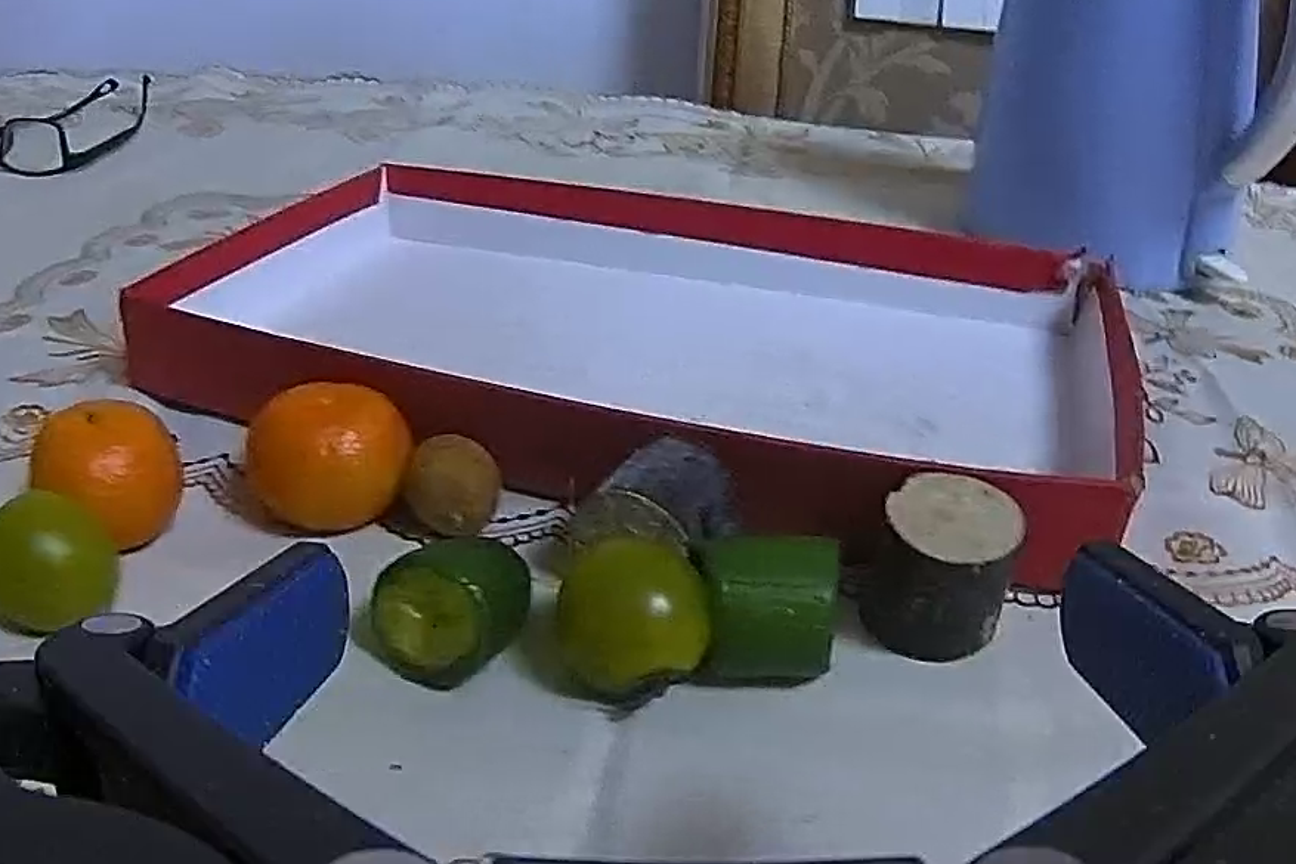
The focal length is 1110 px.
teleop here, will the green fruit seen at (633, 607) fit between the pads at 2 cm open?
No
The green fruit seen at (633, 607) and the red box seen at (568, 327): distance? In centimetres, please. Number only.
20.1
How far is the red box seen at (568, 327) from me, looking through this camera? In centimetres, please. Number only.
41.1
